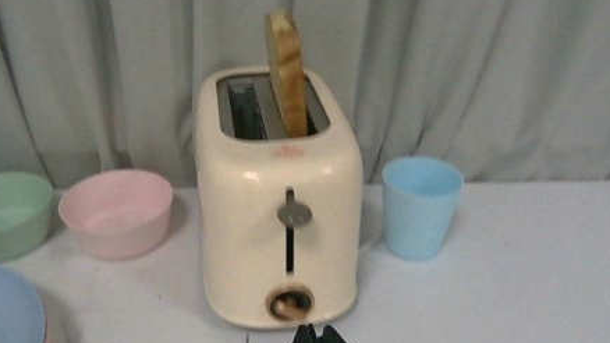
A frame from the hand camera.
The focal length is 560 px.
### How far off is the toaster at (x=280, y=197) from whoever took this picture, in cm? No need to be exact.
Around 41 cm.

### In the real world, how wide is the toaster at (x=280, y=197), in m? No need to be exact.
I'd put it at 0.13 m.

